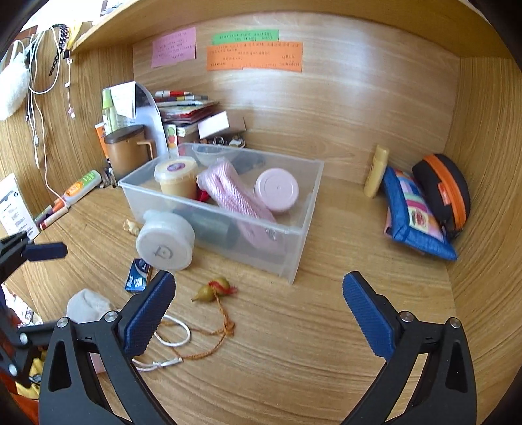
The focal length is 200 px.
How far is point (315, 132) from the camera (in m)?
0.36
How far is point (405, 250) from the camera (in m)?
0.24
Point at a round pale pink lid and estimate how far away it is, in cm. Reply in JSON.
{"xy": [276, 186], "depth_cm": 26.7}
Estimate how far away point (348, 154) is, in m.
0.36
